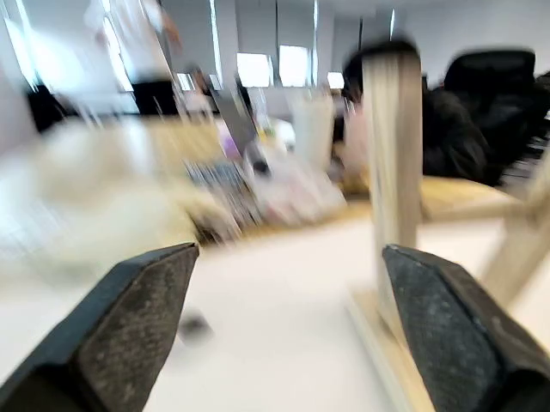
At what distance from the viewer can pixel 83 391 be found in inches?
1.91

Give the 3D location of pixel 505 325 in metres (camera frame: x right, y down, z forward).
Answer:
(0.047, 0.021, 0.054)

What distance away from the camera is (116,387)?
5.5cm

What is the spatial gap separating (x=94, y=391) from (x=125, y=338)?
0.42 inches

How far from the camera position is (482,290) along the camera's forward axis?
0.202 ft

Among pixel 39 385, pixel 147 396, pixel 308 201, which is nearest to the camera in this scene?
pixel 39 385

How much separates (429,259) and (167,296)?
0.076 m

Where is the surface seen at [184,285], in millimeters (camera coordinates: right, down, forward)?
(-33, 20, 88)

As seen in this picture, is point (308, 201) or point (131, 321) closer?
point (131, 321)

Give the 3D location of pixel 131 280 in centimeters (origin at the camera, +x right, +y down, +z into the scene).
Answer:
(-3.6, 1.3, 6.2)

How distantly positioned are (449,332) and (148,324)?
7.3 cm

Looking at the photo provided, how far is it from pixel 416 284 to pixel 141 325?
0.242ft

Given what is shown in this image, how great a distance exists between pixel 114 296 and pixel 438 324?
76 mm

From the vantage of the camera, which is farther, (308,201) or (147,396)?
(308,201)

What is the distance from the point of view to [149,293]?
67mm

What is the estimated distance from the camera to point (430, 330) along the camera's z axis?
0.067 metres

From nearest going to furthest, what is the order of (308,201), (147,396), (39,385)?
(39,385), (147,396), (308,201)

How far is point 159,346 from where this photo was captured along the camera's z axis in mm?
70

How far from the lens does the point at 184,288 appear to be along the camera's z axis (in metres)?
0.088

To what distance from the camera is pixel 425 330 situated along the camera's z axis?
0.069 meters

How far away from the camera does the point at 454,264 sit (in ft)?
0.230

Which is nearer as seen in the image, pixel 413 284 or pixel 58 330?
pixel 58 330
